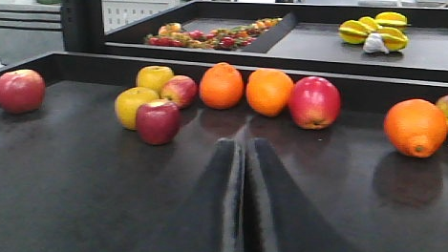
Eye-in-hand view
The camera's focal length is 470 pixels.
The real-world width of the dark red apple at (159, 116) is close to 75 mm.
Seen from the camera, the dark red apple at (159, 116) lies at a depth of 803 mm.
